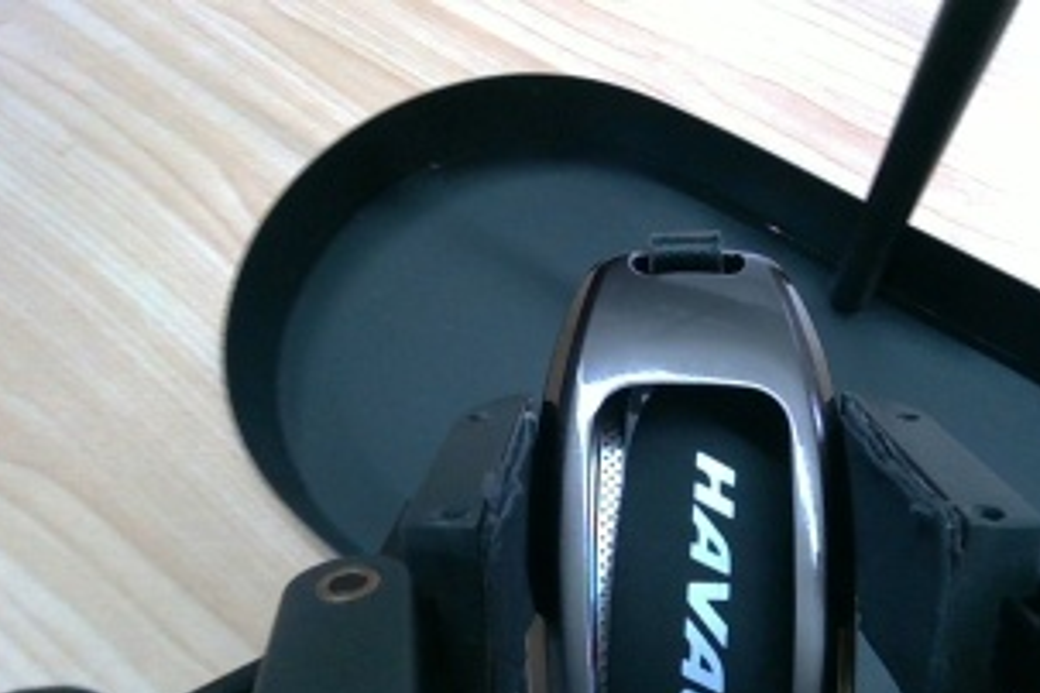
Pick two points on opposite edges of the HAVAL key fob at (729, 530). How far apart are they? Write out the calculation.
True size ≈ 3.5 cm
Endpoints: (540, 530), (832, 530)
Apparent size = 832 − 540 = 292 px
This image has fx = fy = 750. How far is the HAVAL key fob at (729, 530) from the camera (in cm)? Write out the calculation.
Depth = focal length × true size / apparent size = 750 × 3.5 / 292 = 9.0 cm
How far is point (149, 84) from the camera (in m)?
0.274
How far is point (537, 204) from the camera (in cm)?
24.4
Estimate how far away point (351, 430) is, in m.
0.219
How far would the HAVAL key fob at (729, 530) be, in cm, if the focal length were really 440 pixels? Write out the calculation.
Depth = focal length × true size / apparent size = 440 × 3.5 / 292 = 5.3 cm
